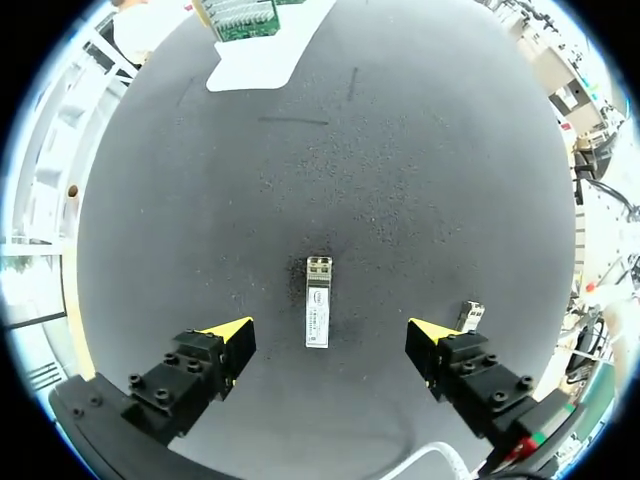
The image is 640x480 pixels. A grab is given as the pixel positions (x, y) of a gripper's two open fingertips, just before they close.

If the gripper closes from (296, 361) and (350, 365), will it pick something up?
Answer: No

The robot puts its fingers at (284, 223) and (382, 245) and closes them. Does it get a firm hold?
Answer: No

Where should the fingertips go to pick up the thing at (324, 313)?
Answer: [[288, 302], [348, 304]]

